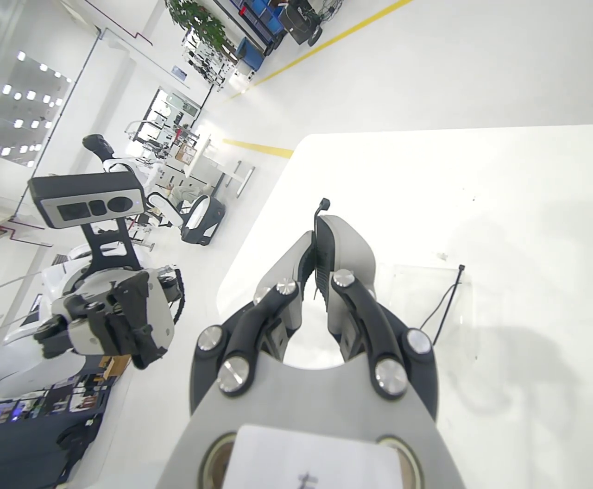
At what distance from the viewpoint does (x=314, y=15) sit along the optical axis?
9.424 feet

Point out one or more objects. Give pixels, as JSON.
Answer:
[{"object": "black zip tie", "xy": [322, 203]}]

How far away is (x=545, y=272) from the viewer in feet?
0.627

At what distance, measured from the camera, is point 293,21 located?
2921mm

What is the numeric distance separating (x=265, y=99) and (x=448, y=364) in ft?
14.074

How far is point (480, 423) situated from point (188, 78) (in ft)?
25.739

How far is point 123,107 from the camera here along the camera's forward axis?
17.377 feet

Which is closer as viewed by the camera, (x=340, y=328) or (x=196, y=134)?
(x=340, y=328)

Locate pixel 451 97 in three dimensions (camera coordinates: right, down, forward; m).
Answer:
(0.748, -0.716, 1.119)

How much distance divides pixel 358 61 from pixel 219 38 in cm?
390.2

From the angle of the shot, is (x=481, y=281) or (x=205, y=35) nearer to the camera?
(x=481, y=281)

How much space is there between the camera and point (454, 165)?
0.287 m

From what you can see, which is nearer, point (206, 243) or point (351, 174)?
point (351, 174)

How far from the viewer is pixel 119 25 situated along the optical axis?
15.860ft

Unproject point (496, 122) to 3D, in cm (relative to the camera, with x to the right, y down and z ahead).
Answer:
(81.0, -47.3, 91.7)

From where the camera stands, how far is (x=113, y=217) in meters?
0.189

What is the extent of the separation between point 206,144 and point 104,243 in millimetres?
2641

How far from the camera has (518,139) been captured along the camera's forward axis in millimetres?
246
